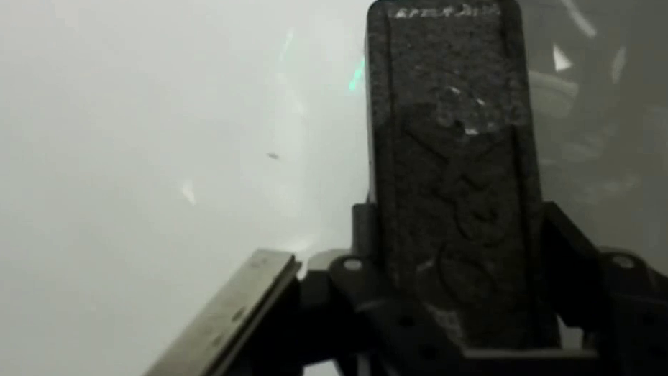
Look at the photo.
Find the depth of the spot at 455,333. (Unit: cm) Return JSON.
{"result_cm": 14}
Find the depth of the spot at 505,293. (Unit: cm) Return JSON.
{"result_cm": 14}
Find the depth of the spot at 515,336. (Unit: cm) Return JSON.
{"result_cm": 13}
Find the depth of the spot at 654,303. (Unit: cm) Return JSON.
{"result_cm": 10}
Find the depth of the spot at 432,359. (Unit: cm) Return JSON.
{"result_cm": 9}
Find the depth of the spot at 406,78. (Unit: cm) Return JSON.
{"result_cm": 15}
